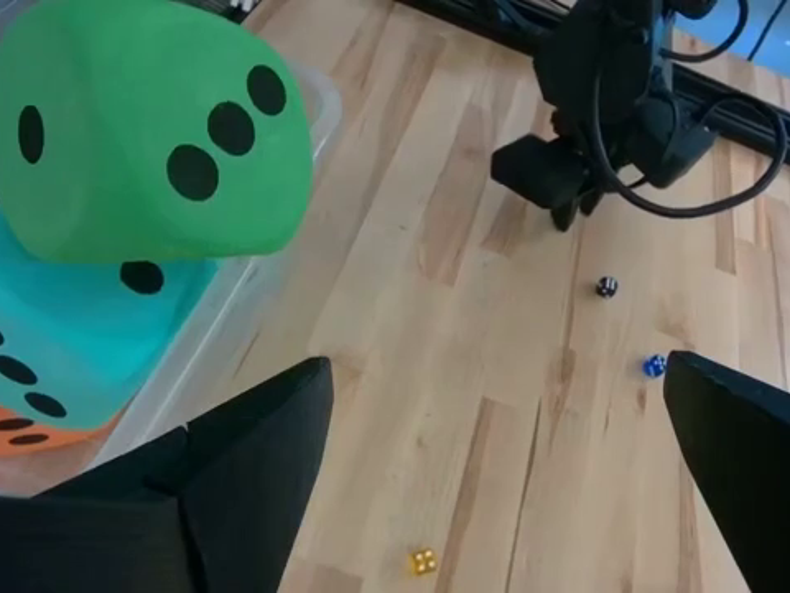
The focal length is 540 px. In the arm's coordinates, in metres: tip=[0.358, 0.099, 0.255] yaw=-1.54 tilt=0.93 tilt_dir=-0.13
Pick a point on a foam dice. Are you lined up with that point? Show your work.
Foam dice: at (147, 130)
Spot straight below the gripper: (387, 546)
Gap right in the picture ≈ -0.096 m
Gap up in the picture ≈ 0.073 m
Picture right, in the arm's axes = (cos(yaw), sin(yaw)) = (cos(-1.54), sin(-1.54)) = (0.031, -1.000)
Picture up, in the arm's axes = (-sin(yaw), cos(yaw)) = (1.000, 0.031)
Move = gap right · picture right + gap up · picture up = -0.096 · (0.031, -1.000) + 0.073 · (1.000, 0.031) = (0.070, 0.098) m
Target = tip + move = (0.358, 0.099) + (0.070, 0.098) = (0.428, 0.197) m
Distance to move = √(0.070² + 0.098²) = 0.120 m
Lined up (within 0.02 m)? 0.120 ≥ 0.02, so no
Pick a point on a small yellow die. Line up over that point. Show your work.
Small yellow die: at (422, 559)
Spot straight below the gripper: (387, 546)
Gap right in the picture ≈ 0.021 m
Gap up in the picture ≈ -0.007 m
Picture right, in the arm's axes = (cos(yaw), sin(yaw)) = (cos(-1.54), sin(-1.54)) = (0.031, -1.000)
Picture up, in the arm's axes = (-sin(yaw), cos(yaw)) = (1.000, 0.031)
Move = gap right · picture right + gap up · picture up = 0.021 · (0.031, -1.000) + (-0.007) · (1.000, 0.031) = (-0.006, -0.021) m
Target = tip + move = (0.358, 0.099) + (-0.006, -0.021) = (0.352, 0.078) m
Distance to move = √((-0.006)² + (-0.021)²) = 0.022 m
Lined up to begin with (within 0.02 m)? 0.022 ≥ 0.02, so no
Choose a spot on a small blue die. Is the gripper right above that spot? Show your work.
Small blue die: at (652, 369)
Spot straight below the gripper: (387, 546)
Gap right in the picture ≈ 0.207 m
Gap up in the picture ≈ 0.138 m
Picture right, in the arm's axes = (cos(yaw), sin(yaw)) = (cos(-1.54), sin(-1.54)) = (0.031, -1.000)
Picture up, in the arm's axes = (-sin(yaw), cos(yaw)) = (1.000, 0.031)
Move = gap right · picture right + gap up · picture up = 0.207 · (0.031, -1.000) + 0.138 · (1.000, 0.031) = (0.144, -0.203) m
Target = tip + move = (0.358, 0.099) + (0.144, -0.203) = (0.502, -0.104) m
Distance to move = √(0.144² + (-0.203)²) = 0.249 m
Lined up (within 0.02 m)? 0.249 ≥ 0.02, so no
